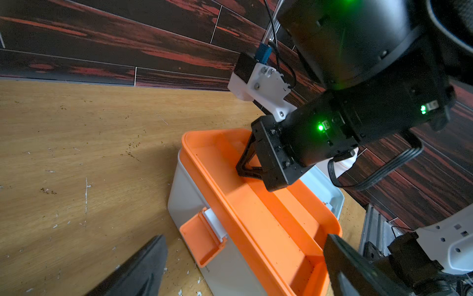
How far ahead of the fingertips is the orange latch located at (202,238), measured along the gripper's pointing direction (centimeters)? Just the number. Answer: 5.6
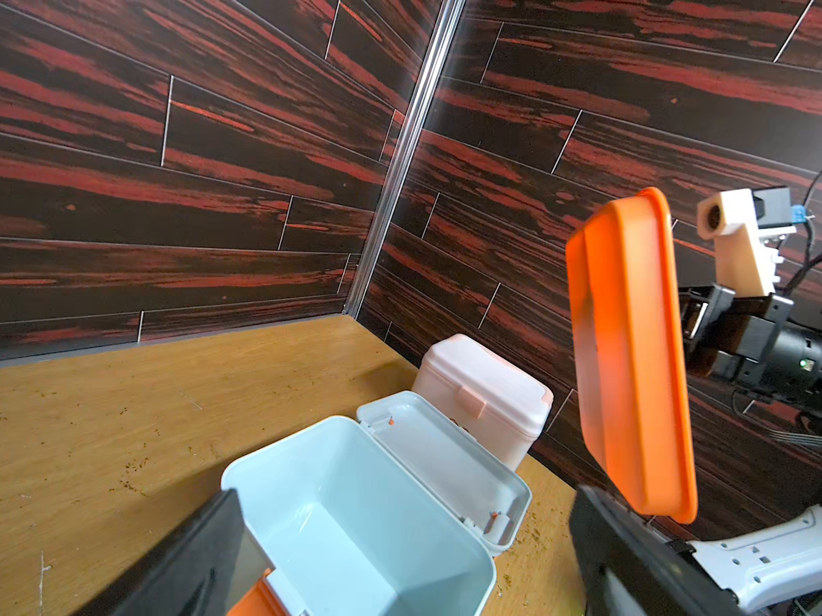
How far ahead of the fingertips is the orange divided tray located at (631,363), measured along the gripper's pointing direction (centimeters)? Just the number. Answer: 12.9
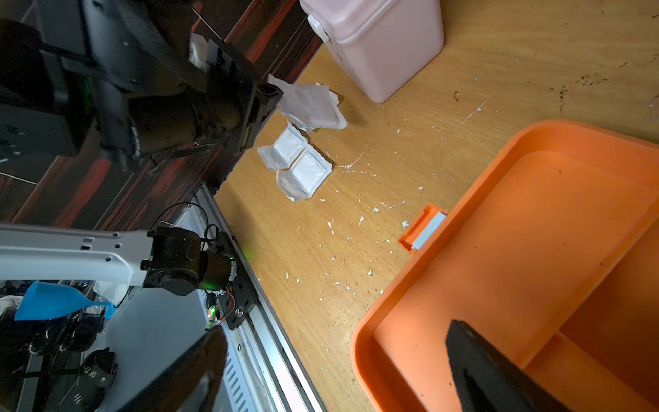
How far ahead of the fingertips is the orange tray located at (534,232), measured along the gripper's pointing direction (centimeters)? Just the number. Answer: 7.3
